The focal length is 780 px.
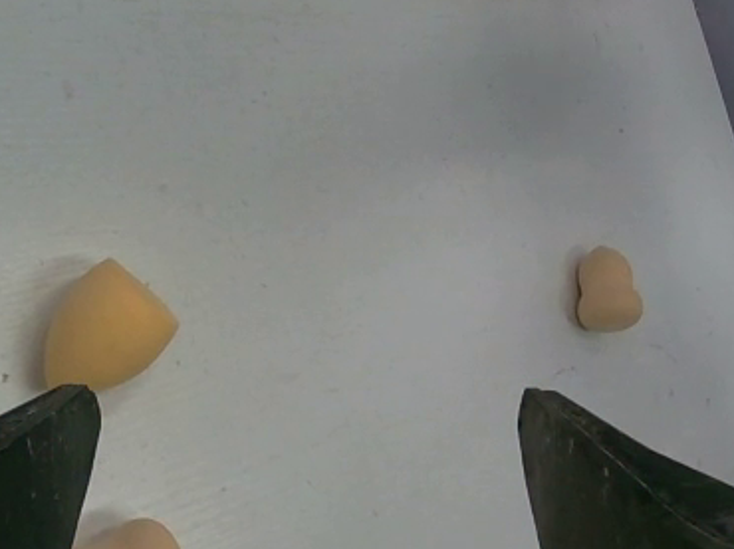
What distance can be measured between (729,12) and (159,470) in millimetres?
712

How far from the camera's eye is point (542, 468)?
0.440ft

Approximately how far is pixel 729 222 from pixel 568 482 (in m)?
0.632

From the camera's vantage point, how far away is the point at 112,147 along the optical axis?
1.053 ft

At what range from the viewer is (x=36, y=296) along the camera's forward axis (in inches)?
11.31

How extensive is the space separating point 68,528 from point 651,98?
60.4 cm

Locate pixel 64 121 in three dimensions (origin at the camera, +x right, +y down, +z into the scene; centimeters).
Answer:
(-12.1, -6.1, 31.0)

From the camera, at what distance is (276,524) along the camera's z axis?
33.3 centimetres

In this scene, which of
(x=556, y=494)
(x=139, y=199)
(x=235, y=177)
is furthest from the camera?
(x=235, y=177)

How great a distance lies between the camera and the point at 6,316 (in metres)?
0.279

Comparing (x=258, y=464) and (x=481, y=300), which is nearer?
(x=258, y=464)

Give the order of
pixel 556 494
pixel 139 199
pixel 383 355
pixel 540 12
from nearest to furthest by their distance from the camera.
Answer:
pixel 556 494
pixel 139 199
pixel 383 355
pixel 540 12

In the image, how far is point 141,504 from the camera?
295mm

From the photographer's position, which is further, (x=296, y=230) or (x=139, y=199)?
(x=296, y=230)

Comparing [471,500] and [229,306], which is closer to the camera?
[229,306]

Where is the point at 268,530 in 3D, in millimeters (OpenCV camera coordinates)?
(-42, 110, 329)

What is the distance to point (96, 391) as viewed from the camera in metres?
0.279

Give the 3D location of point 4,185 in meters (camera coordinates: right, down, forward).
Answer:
(-0.136, -0.034, 0.289)

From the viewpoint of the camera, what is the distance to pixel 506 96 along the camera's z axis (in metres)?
0.508

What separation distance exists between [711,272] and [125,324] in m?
0.519

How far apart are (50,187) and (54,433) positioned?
19.7 centimetres

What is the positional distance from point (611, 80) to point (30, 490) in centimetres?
56.5

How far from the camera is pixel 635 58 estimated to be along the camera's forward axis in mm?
632
